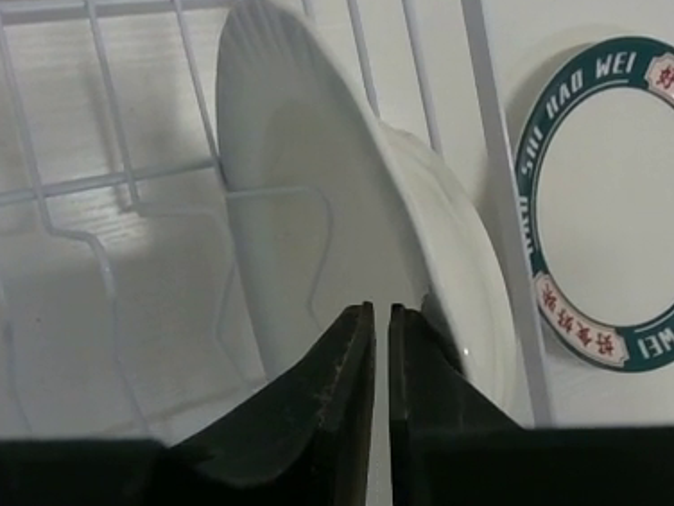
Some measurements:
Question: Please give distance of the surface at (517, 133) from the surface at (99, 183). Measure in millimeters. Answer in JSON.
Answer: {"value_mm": 194}

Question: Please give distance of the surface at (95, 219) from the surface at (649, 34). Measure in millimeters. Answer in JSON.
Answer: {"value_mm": 304}

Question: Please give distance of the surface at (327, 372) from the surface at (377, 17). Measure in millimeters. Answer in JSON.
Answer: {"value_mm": 240}

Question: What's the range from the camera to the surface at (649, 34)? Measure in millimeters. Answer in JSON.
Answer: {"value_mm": 374}

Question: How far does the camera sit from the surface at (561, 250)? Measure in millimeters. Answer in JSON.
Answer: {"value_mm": 353}

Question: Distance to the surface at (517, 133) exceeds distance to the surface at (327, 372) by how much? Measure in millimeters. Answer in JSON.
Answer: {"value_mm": 235}

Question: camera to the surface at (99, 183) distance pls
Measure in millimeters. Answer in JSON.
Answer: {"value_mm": 273}

